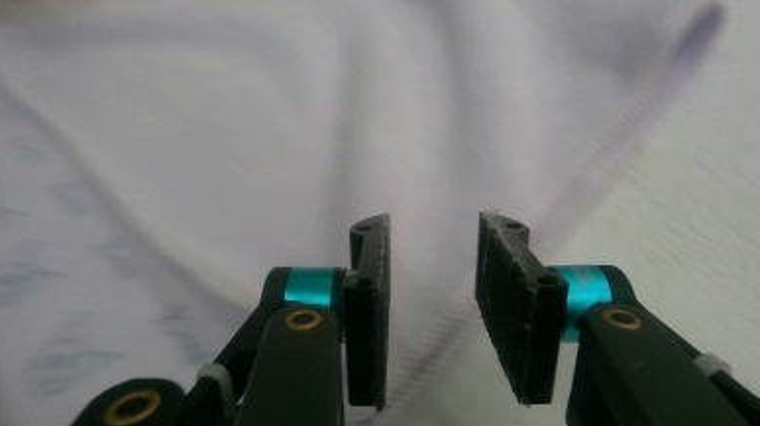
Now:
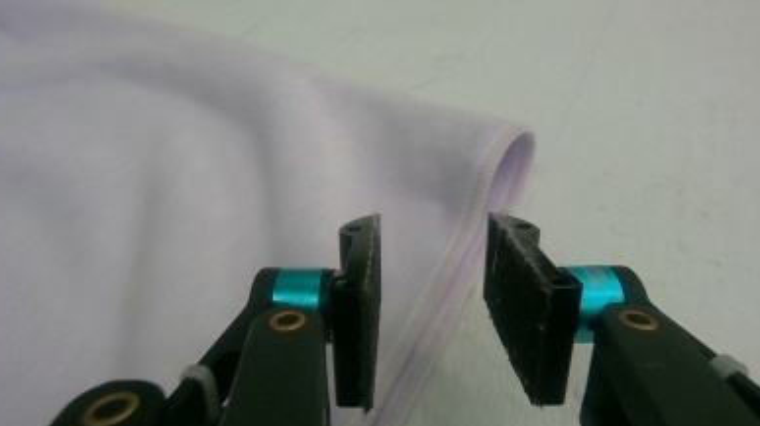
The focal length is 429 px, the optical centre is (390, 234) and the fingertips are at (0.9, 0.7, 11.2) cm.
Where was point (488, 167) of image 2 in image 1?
[671, 39]
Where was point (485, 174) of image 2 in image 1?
[668, 46]
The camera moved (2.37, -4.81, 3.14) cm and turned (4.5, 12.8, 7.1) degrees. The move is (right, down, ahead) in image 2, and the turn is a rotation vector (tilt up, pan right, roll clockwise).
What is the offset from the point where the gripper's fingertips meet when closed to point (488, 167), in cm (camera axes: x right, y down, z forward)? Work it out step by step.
Match in image 1: (671, 39)
Lens distortion: small
Corrected for the turn = (671, 39) rotated by (-4.5, -12.8, -7.1) degrees = (524, 72)
Shift in y = 72 - 167 = -95 px
Pixels from centre = 72 - 234 = -162 px
Depth = (focal length × move down - pixels from centre × move ahead) / shift = (429 × (-4.81) - (-162) × 3.14) / (-95) = (-2063.49 - (-508.68)) / (-95) = -1554.81 / (-95) = 16.4 cm
Right of the camera = (x - centre x) × depth / focal length = (488 - 390) × 16.4 / 429 = 3.7 cm
Down from the camera = (y - centre y) × depth / focal length = (167 - 234) × 16.4 / 429 = -2.6 cm
From the fingertips = (right, down, depth) - fingertips = (3.7, -2.6, 16.4) - (0.9, 0.7, 11.2) = (2.8, -3.3, 5.2) cm
Between the fingers? no
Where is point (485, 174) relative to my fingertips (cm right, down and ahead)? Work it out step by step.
Match in image 1: (668, 46)
Lens distortion: small
Corrected for the turn = (668, 46) rotated by (-4.5, -12.8, -7.1) degrees = (522, 78)
Shift in y = 78 - 174 = -96 px
Pixels from centre = 78 - 234 = -156 px
Depth = (focal length × move down - pixels from centre × move ahead) / shift = (429 × (-4.81) - (-156) × 3.14) / (-96) = (-2063.49 - (-489.84)) / (-96) = -1573.65 / (-96) = 16.4 cm
Right of the camera = (x - centre x) × depth / focal length = (485 - 390) × 16.4 / 429 = 3.6 cm
Down from the camera = (y - centre y) × depth / focal length = (174 - 234) × 16.4 / 429 = -2.3 cm
From the fingertips = (right, down, depth) - fingertips = (3.6, -2.3, 16.4) - (0.9, 0.7, 11.2) = (2.7, -3.0, 5.2) cm
Between the fingers? no
